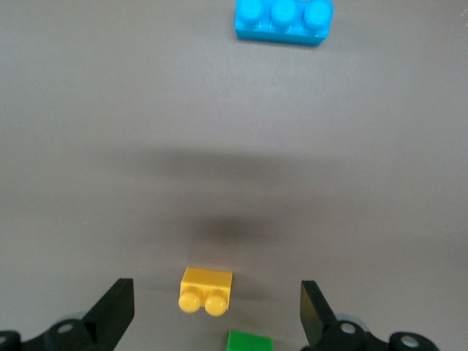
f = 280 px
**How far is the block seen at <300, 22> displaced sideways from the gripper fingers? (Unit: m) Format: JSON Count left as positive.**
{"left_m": -0.072}

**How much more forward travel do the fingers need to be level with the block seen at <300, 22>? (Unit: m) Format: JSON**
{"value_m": 0.127}

